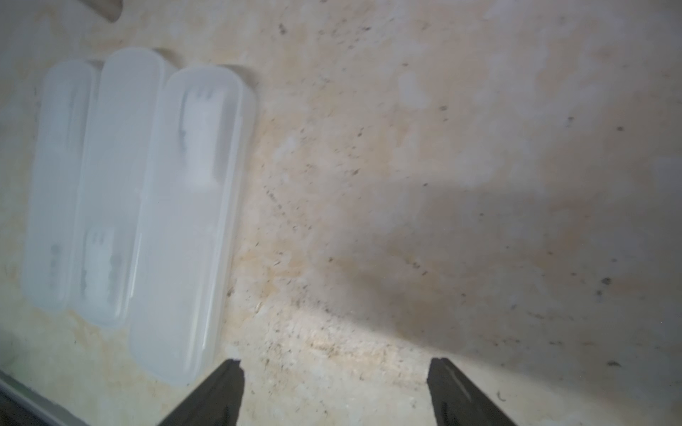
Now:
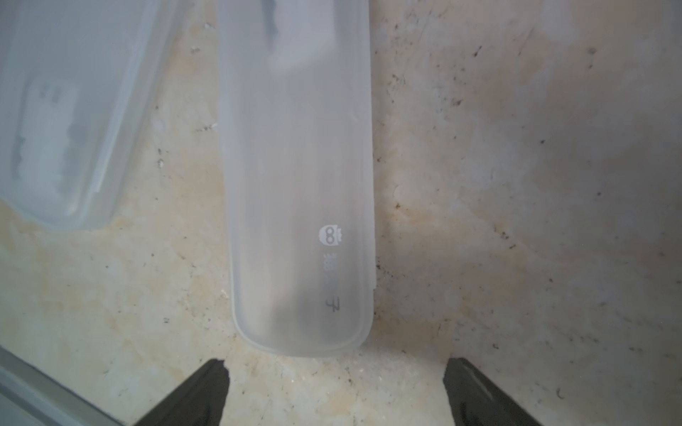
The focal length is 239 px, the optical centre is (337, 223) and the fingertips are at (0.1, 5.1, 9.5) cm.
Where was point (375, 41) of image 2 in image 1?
[290, 144]
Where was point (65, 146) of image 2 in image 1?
[109, 271]
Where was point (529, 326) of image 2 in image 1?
[457, 338]
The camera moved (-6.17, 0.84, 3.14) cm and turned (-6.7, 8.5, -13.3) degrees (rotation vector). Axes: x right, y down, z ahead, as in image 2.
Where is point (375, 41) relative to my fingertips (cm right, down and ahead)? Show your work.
In image 1: (290, 144)
Lens distortion: small
Without the rotation = (290, 144) rotated by (6.7, -8.5, 13.3) degrees = (274, 94)
Disparity in x = 274 - 375 = -101 px
Pixels from centre = 274 - 337 = -63 px
Depth = (focal length * move right - pixels from centre * move ahead) / disparity = (239 * (-6.17) - (-63) * 3.14) / (-101) = (-1474.63 - (-197.82)) / (-101) = -1276.81 / (-101) = 12.6 cm
Right of the camera ~ 2.0 cm
Down from the camera ~ -9.0 cm
Offset = (right, down, depth) - fingertips = (2.0, -9.0, 12.6) - (0.1, 5.1, 9.5) = (1.9, -14.1, 3.1) cm
Between the fingers? no
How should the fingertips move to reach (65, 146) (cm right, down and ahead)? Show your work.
In image 1: (109, 271)
Lens distortion: small
Without the rotation = (109, 271) rotated by (6.7, -8.5, 13.3) degrees = (28, 181)
Disparity in x = 28 - 65 = -37 px
Pixels from centre = 28 - 337 = -309 px
Depth = (focal length * move right - pixels from centre * move ahead) / disparity = (239 * (-6.17) - (-309) * 3.14) / (-37) = (-1474.63 - (-970.26)) / (-37) = -504.37 / (-37) = 13.6 cm
Right of the camera ~ -15.5 cm
Down from the camera ~ -4.1 cm
Offset = (right, down, depth) - fingertips = (-15.5, -4.1, 13.6) - (0.1, 5.1, 9.5) = (-15.6, -9.2, 4.1) cm
Between the fingers? no
